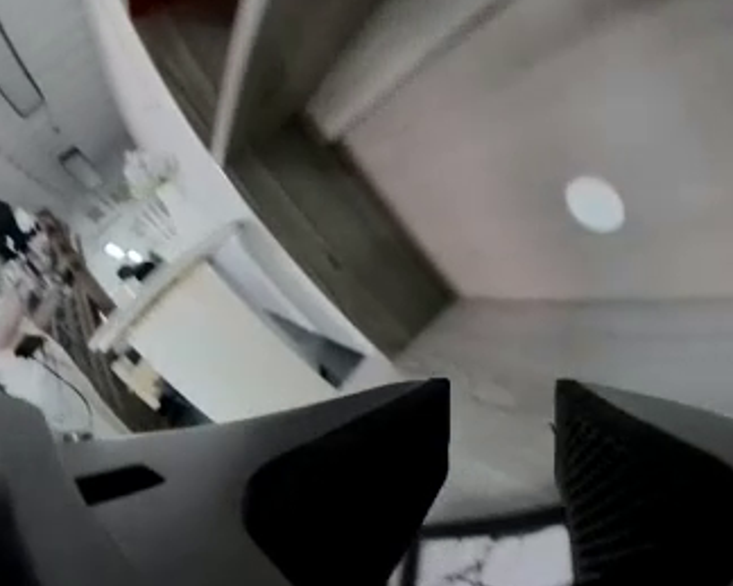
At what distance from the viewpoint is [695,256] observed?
0.18 m

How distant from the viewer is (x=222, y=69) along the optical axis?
0.38 metres

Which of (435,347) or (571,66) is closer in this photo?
(571,66)

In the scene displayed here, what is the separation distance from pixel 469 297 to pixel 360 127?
0.883 ft

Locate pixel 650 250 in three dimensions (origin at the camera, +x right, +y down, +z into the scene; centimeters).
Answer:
(21.9, -2.5, 20.5)

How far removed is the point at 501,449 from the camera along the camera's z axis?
10.92 inches

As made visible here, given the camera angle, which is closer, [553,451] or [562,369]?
[553,451]

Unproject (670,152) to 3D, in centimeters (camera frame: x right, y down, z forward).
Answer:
(18.5, -8.3, 14.2)

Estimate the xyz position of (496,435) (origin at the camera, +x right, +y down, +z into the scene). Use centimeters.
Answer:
(10.6, 13.2, 29.0)

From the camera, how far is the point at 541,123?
20.0 centimetres

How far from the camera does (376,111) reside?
1.067 feet

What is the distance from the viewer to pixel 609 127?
163 mm

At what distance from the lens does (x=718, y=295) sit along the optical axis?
18.1 cm

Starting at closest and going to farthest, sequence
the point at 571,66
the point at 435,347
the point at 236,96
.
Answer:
the point at 571,66 < the point at 236,96 < the point at 435,347

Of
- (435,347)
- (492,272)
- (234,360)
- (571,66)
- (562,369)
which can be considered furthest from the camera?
(234,360)

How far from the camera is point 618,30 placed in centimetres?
11.5

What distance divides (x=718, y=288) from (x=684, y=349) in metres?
0.06

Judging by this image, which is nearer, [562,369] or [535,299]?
[562,369]

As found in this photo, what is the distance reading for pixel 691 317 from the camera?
0.647 feet

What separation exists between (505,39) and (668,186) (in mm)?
155

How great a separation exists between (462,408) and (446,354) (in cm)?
9.0

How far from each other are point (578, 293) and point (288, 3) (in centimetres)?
34.3

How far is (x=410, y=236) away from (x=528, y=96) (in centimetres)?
28.3
